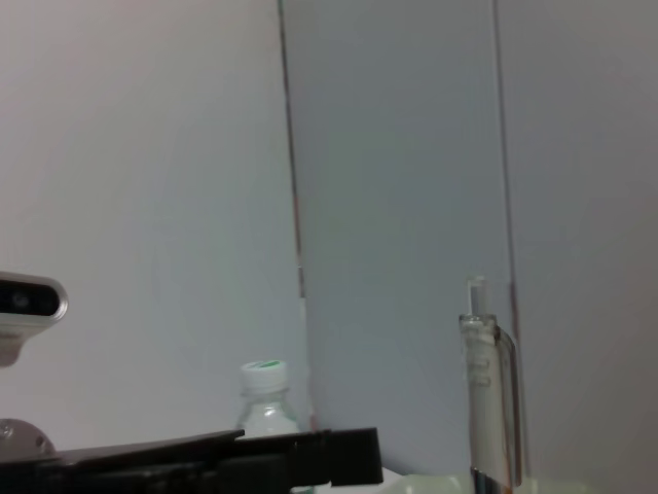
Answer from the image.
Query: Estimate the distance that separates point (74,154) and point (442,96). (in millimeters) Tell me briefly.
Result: distance from point (74,154) to point (442,96) is roughly 431 mm
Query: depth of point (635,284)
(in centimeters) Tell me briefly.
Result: The camera sees point (635,284) at a depth of 43.8 cm.
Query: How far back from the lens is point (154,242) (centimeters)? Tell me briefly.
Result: Relative to the camera, point (154,242) sits at a depth of 77.8 cm.
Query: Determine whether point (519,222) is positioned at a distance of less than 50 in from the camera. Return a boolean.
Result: True
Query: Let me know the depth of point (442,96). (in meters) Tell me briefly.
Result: Measured from the camera, point (442,96) is 0.597 m away.
